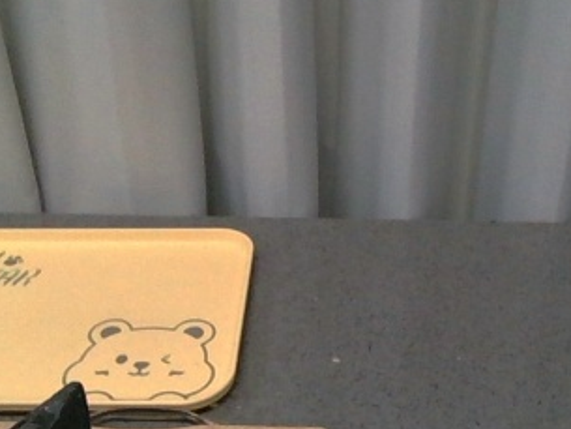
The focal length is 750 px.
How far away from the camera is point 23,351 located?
564mm

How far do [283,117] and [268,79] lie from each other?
0.037 metres

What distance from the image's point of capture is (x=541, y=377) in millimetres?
520

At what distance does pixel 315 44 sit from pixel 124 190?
0.231 m

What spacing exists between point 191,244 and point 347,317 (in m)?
0.180

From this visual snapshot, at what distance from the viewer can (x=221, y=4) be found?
0.663 meters

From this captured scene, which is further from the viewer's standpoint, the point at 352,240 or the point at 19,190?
the point at 19,190

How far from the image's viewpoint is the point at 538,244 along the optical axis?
2.253 ft

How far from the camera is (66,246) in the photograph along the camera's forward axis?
2.298 feet

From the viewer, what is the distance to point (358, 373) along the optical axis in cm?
53.0

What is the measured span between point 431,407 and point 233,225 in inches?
11.93

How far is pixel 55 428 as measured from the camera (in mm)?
88

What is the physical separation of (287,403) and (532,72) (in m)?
0.379

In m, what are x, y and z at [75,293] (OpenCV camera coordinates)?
(-0.175, 0.066, 0.631)

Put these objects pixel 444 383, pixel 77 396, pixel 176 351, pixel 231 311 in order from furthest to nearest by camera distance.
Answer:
1. pixel 231 311
2. pixel 176 351
3. pixel 444 383
4. pixel 77 396

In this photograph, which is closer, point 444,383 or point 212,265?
point 444,383

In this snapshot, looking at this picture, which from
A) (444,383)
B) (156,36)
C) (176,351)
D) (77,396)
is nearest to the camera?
(77,396)

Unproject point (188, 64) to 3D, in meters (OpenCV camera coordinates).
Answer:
(-0.088, -0.136, 0.688)

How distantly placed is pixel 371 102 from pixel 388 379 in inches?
11.27

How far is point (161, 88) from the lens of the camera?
684 mm

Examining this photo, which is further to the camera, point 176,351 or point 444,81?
point 444,81

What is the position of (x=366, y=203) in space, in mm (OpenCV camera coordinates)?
(82, -11, 755)

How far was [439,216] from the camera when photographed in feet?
2.501
